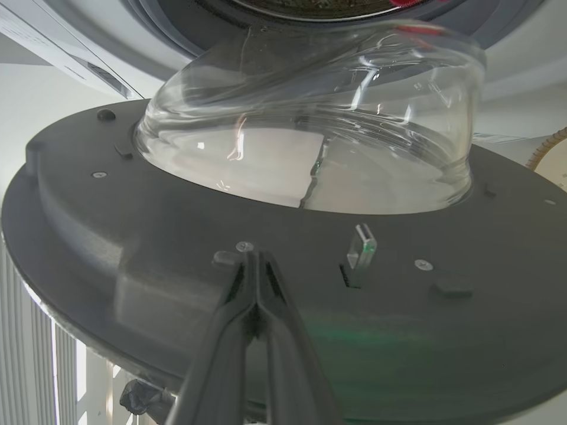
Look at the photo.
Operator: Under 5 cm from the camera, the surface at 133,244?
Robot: no
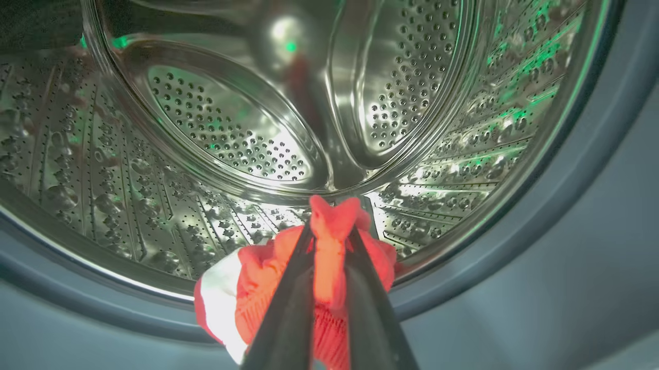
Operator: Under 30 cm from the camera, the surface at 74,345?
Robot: yes
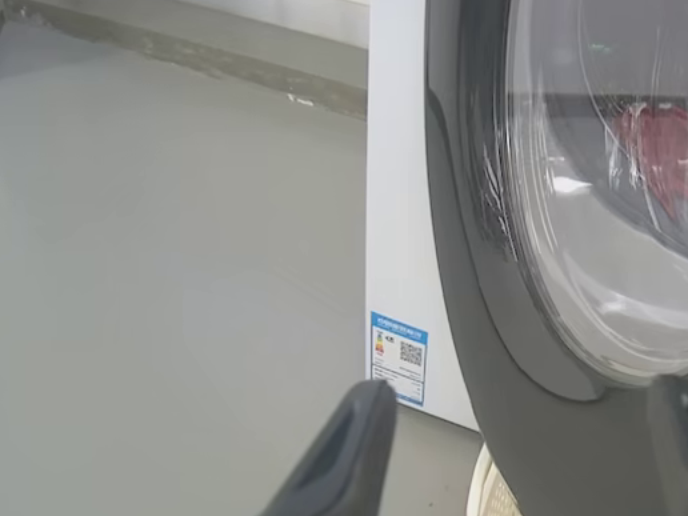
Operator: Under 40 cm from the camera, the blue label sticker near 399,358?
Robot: no
